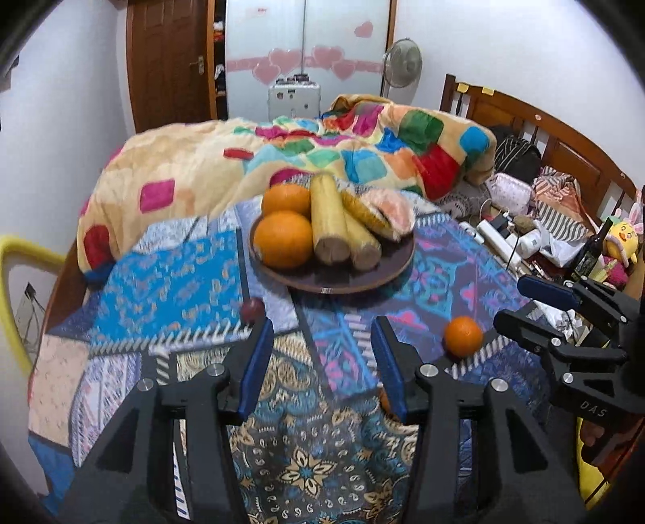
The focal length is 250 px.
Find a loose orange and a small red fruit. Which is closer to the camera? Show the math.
Loose orange: at (463, 336), depth ≈ 17.2 cm
Small red fruit: at (252, 309), depth ≈ 21.0 cm
Comparison: 17.2 < 21.0
Closer: loose orange
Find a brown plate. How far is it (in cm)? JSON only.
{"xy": [343, 282], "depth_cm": 23.9}
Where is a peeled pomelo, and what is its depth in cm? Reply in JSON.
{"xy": [393, 212], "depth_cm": 28.8}
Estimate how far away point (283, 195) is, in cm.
27.3
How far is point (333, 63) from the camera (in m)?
1.565
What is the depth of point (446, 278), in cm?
25.9
